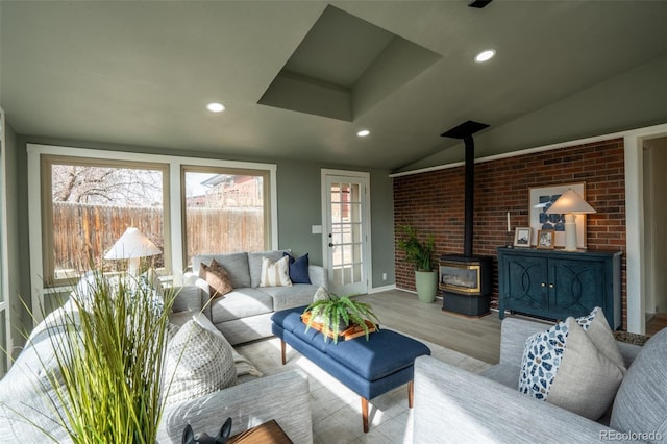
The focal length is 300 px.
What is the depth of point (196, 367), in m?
1.19
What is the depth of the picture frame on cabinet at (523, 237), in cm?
379.7
